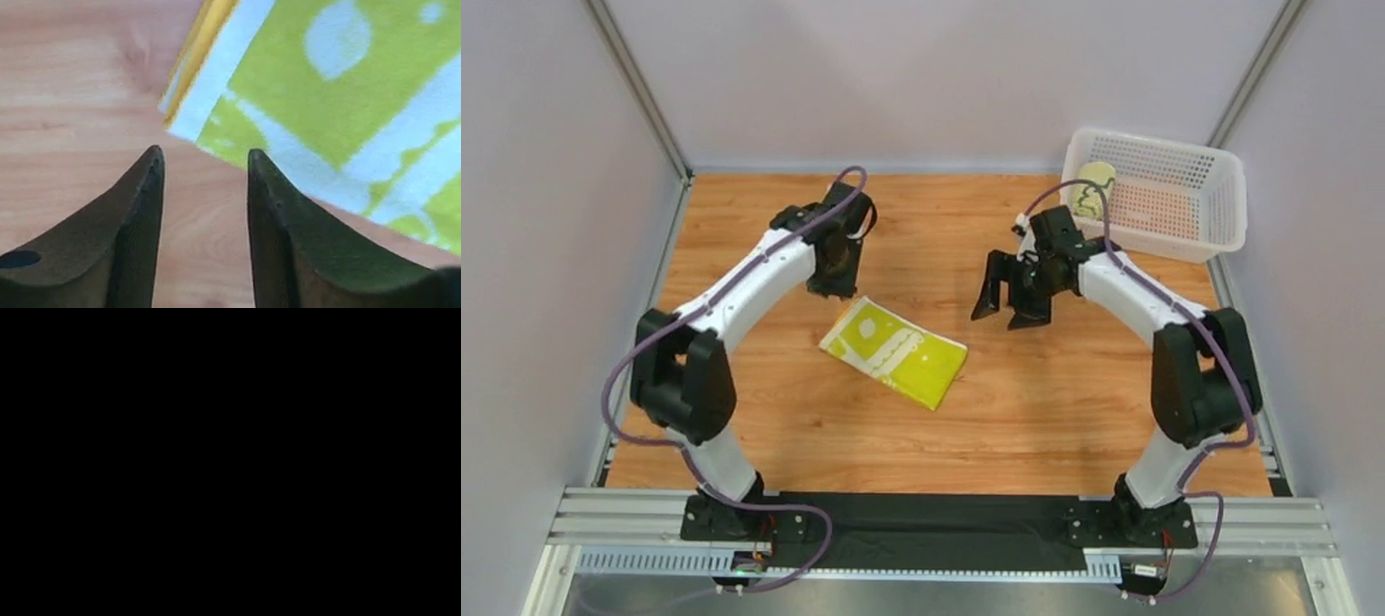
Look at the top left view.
Query: Does the end effector have to travel left to line up with the towel at column 413, row 101?
Result: No.
Query: Is the towel at column 413, row 101 beyond where the jaws end up after a 200 mm advance along their pointing direction?
Result: No.
